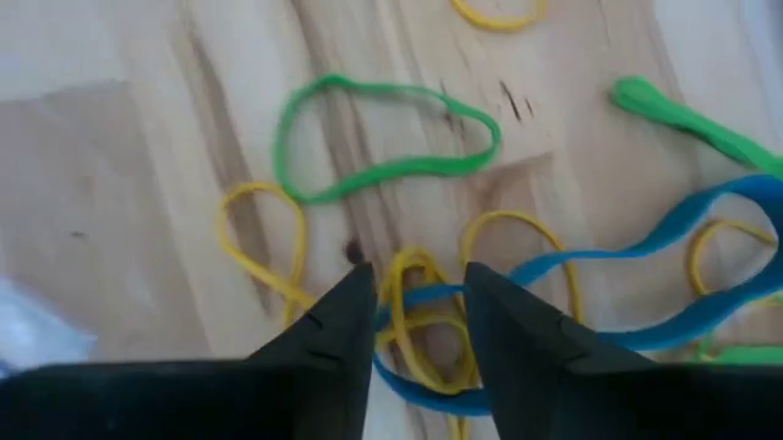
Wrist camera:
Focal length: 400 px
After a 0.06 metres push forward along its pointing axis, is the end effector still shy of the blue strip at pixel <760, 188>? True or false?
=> false
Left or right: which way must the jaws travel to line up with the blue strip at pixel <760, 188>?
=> right
